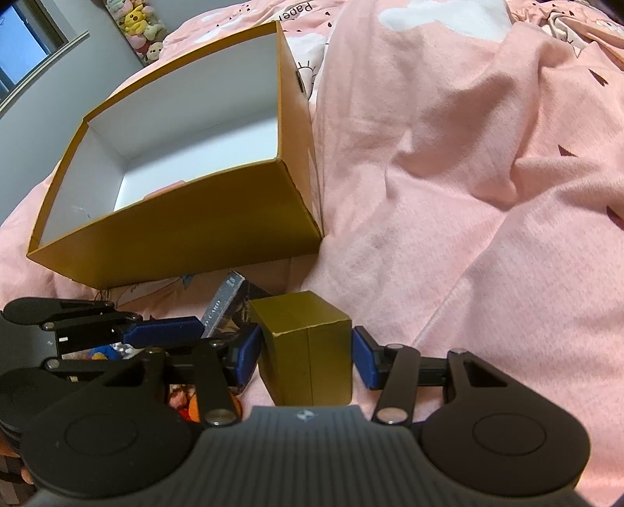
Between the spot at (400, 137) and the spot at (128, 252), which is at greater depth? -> the spot at (128, 252)
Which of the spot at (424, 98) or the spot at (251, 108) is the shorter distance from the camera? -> the spot at (424, 98)
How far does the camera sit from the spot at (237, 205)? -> ~0.172 meters
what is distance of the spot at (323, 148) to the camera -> ~0.243 meters
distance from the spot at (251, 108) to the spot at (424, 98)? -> ~0.249 meters
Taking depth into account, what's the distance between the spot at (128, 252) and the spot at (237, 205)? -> ~0.120 meters
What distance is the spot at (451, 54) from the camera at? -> ~0.120 meters
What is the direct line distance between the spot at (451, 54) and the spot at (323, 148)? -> ~0.142 meters
